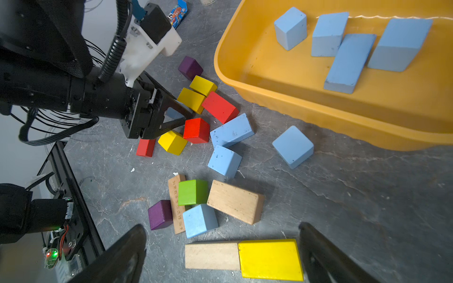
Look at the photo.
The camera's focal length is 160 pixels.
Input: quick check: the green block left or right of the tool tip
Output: left
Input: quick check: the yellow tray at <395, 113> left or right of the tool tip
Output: right
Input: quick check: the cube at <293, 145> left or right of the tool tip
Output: right
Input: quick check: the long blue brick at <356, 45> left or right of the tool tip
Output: right
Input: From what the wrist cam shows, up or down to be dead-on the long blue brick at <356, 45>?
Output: up
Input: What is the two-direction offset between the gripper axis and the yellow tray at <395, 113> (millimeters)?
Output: right by 169, then up by 41
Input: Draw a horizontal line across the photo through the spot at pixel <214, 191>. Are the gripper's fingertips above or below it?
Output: below
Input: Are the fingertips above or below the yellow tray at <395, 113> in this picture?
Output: below
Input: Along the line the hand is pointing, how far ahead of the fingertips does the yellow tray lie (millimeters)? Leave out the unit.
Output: 88
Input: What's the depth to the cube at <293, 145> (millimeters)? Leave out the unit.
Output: 165
